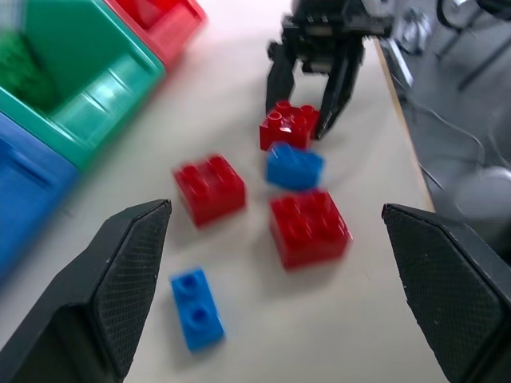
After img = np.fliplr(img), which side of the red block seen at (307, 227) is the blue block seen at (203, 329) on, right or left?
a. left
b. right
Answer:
b. right
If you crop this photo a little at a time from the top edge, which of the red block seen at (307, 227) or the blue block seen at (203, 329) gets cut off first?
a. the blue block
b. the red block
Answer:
b. the red block
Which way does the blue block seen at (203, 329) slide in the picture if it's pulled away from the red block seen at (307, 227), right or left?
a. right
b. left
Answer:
b. left
